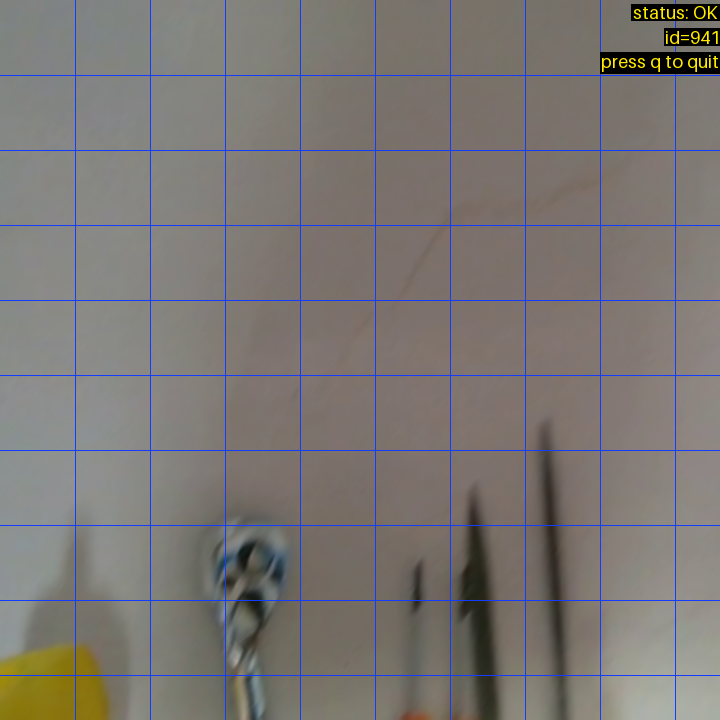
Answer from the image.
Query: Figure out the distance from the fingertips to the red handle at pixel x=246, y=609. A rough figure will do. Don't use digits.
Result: fifteen centimetres
